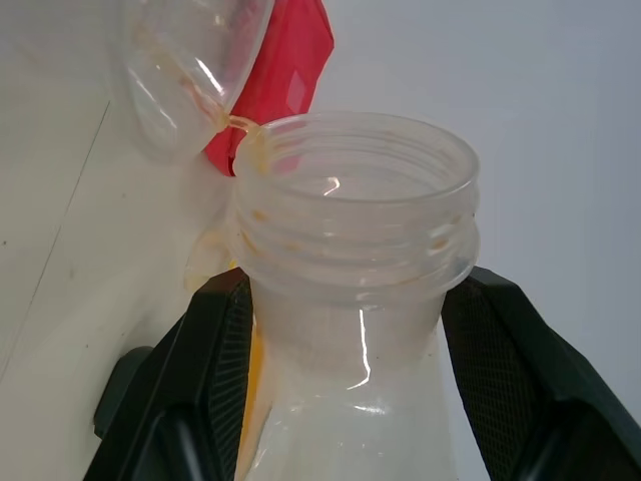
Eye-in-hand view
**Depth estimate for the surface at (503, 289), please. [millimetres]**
74 mm.

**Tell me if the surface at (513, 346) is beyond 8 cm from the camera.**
No.

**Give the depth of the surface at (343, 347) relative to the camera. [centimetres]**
9.1 cm.

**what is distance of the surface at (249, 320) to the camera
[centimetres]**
8.4 cm.

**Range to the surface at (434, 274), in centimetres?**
7.8 cm.

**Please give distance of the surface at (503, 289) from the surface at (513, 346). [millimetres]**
13 mm.

